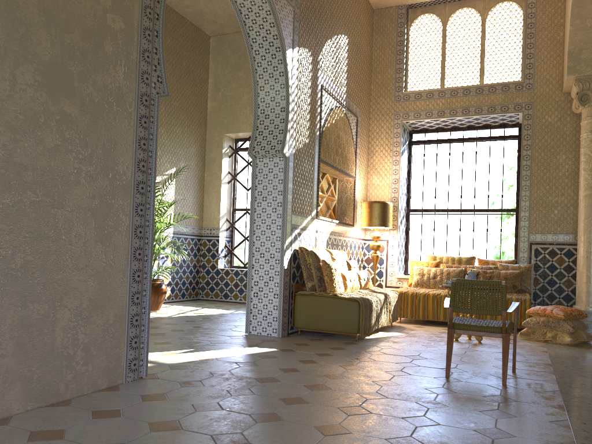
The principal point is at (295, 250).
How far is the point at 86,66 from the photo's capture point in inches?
187

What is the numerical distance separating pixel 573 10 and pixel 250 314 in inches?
341

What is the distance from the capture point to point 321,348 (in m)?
7.86

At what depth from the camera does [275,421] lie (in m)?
4.29

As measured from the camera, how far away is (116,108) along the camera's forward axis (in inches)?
202

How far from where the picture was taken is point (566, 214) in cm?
1150

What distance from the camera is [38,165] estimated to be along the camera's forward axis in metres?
4.33

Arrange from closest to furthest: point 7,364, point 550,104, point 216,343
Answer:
point 7,364
point 216,343
point 550,104

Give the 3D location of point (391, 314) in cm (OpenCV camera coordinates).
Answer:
(196, 131, 1047)

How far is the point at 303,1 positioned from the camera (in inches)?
364

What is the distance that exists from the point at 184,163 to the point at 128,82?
370 inches

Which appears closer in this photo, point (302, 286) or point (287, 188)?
point (287, 188)

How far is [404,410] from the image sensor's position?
4.77 m

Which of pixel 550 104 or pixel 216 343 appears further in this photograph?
pixel 550 104

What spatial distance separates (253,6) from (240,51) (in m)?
7.17

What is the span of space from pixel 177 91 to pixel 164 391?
10.9 m

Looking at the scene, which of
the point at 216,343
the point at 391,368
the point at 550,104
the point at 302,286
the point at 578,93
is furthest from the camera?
the point at 550,104

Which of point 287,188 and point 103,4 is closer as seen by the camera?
point 103,4

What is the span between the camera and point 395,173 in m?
13.1

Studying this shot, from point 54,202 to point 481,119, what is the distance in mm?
10896

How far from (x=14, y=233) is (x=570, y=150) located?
1142 centimetres

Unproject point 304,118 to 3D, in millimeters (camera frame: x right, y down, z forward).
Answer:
(166, -2440, 9478)

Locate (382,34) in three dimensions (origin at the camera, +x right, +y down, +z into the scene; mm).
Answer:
(2252, -5619, 13339)
